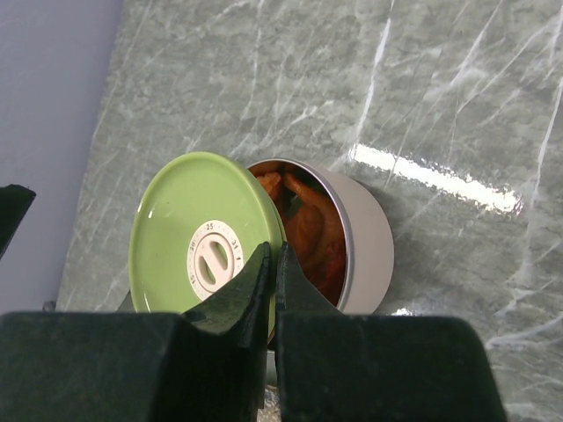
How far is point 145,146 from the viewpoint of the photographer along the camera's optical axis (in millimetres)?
442

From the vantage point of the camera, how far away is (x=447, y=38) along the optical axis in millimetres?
210

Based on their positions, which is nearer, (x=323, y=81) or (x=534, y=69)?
(x=534, y=69)

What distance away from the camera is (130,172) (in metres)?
0.462

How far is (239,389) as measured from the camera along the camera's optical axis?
63 millimetres

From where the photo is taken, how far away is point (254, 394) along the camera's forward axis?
0.240 ft

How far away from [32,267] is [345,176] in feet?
2.040

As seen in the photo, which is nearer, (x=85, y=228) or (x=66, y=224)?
(x=85, y=228)

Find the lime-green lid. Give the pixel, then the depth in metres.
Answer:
[198,233], 0.181 metres

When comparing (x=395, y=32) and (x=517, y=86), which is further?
(x=395, y=32)

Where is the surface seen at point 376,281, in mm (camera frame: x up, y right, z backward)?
(-41, 51, -197)

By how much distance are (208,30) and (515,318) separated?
1.231ft

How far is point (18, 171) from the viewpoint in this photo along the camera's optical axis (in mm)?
532

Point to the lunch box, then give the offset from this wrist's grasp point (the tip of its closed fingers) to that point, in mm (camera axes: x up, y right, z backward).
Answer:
[369,242], offset (1, 49, -37)

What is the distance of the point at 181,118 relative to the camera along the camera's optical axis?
15.44 inches

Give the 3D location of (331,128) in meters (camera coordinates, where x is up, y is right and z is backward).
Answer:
(0.061, 0.032, -0.261)

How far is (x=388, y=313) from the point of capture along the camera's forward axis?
0.230 meters

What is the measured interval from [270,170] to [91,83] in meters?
0.483
